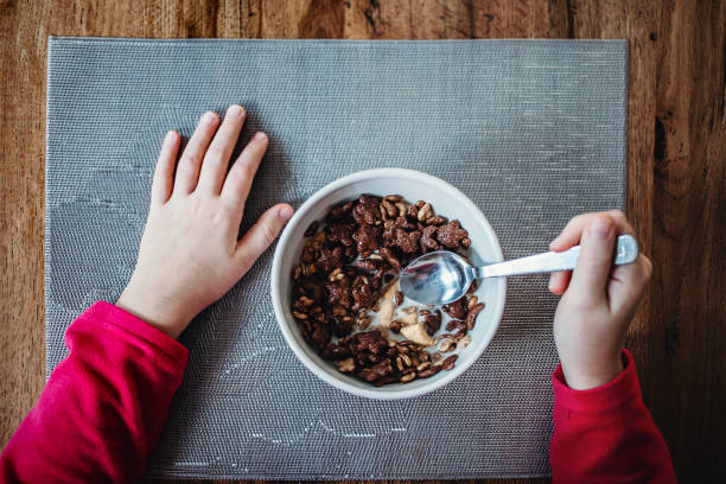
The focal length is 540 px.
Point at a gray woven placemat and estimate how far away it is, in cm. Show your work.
Position in the image: (320, 138)
Edge pixels: (50, 223), (619, 204)
Apparent size = sqrt((619 - 50)^2 + (223 - 204)^2) = 569 px
Actual size: about 44.9 cm
Depth = focal length * actual size / apparent size = 540 * 44.9 / 569 = 42.6 cm
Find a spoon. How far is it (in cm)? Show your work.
Position in the image: (458, 273)
Edge pixels: (399, 282), (636, 249)
Apparent size = sqrt((636 - 399)^2 + (282 - 249)^2) = 239 px
Actual size: about 16.1 cm
Depth = focal length * actual size / apparent size = 540 * 16.1 / 239 = 36.4 cm
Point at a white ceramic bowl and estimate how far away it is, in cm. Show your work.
Position in the image: (412, 195)
Edge pixels: (276, 313), (492, 230)
Apparent size = sqrt((492 - 276)^2 + (313 - 230)^2) = 231 px
Actual size: about 15.1 cm
Depth = focal length * actual size / apparent size = 540 * 15.1 / 231 = 35.3 cm
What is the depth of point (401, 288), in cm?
38.0
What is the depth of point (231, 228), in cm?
41.2
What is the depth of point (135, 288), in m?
0.41
